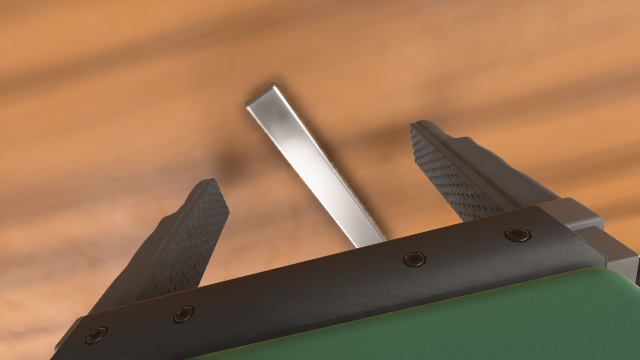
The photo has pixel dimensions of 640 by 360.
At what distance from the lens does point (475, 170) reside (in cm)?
11.3

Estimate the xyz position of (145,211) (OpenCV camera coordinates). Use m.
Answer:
(-0.111, 0.020, 0.210)

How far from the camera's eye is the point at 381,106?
0.19 m

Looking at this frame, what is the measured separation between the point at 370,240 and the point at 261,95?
0.372ft

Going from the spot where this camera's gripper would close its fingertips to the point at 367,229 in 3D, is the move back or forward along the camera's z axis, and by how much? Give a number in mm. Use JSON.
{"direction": "forward", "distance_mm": 26}

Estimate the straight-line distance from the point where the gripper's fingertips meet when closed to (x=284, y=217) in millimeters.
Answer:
47

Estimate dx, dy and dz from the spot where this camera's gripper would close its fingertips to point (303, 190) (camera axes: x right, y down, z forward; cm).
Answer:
(-0.8, 1.2, 2.2)

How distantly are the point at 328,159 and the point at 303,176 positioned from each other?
1.8 cm

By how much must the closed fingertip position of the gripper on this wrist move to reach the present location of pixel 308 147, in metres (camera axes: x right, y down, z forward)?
(-0.004, -0.013, 0.002)

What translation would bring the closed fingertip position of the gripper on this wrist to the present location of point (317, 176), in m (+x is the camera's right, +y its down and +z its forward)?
(0.001, 0.003, 0.010)

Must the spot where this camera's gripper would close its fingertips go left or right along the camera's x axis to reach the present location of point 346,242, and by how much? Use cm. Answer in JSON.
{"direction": "right", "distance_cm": 2.1}

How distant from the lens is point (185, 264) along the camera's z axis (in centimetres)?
13.3

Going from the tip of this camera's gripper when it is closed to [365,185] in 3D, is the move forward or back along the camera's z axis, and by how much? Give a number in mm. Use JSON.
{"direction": "forward", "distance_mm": 22}

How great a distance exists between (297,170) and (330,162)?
20 millimetres

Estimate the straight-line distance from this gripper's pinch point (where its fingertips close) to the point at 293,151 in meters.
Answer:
0.02

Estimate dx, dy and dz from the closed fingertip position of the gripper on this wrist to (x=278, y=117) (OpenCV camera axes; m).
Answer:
(-0.020, -0.029, -0.006)

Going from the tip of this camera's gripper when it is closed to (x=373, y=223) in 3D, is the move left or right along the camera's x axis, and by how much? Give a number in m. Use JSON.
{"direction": "right", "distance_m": 0.037}

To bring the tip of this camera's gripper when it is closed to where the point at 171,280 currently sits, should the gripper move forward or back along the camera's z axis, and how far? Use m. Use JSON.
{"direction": "back", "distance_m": 0.065}

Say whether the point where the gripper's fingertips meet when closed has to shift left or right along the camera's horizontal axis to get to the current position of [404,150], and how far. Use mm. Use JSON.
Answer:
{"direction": "right", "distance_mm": 54}

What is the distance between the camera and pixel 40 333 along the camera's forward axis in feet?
0.82
